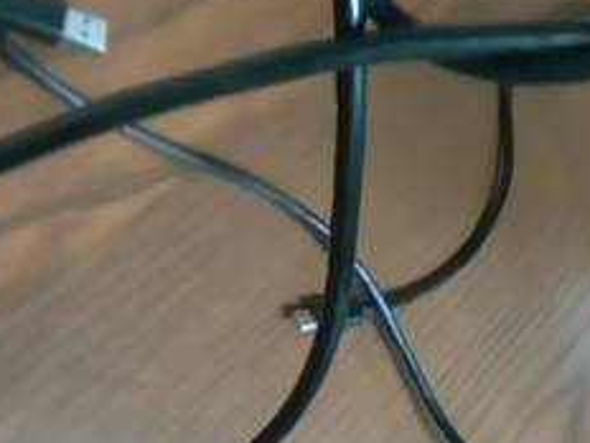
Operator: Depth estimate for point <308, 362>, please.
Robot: Estimated at 27.6 cm.
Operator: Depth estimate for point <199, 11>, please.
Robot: Estimated at 29.7 cm.
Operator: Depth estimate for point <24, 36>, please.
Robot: Estimated at 26.3 cm.
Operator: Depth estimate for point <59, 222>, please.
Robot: Estimated at 25.8 cm.
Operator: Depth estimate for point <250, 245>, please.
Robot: Estimated at 28.9 cm.
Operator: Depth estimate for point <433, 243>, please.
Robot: Estimated at 33.5 cm.
